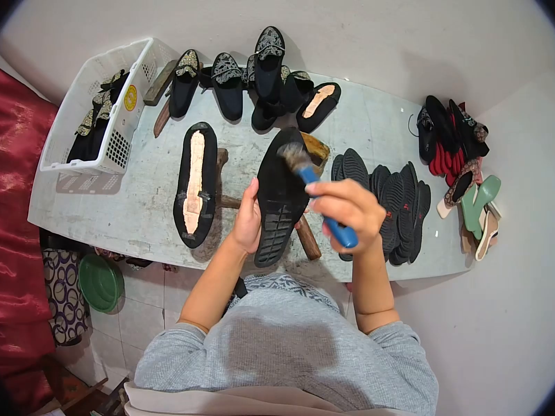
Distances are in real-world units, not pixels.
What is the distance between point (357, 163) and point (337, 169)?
0.057 m

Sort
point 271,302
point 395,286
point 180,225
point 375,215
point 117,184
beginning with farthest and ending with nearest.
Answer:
1. point 395,286
2. point 117,184
3. point 180,225
4. point 271,302
5. point 375,215

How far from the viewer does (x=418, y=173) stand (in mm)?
609

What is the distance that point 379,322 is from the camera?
0.990 feet

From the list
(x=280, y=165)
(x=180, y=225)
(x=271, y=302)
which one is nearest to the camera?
(x=280, y=165)

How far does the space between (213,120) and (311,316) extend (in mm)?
567

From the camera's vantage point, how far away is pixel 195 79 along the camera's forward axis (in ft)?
1.820

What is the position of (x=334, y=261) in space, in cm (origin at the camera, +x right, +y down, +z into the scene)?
(15.2, 14.3, 54.5)

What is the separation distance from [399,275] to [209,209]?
22.18 inches

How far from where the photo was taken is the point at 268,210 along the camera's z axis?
0.310m

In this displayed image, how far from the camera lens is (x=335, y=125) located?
61.4cm

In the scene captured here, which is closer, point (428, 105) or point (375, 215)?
point (375, 215)

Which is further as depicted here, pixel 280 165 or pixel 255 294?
pixel 255 294

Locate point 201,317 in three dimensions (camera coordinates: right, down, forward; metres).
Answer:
(-0.131, 0.188, 0.315)

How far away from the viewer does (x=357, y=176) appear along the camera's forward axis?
1.744 feet

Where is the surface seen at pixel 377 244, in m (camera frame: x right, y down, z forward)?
(0.130, 0.048, 0.254)

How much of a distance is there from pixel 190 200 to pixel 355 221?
299 mm

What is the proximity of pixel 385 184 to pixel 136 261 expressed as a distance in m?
1.350

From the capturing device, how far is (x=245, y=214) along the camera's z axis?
29.0 cm

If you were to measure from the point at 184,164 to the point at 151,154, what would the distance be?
278 mm

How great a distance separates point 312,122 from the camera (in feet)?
1.874

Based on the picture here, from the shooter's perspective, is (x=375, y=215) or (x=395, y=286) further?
(x=395, y=286)

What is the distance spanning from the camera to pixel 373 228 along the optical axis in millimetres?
194
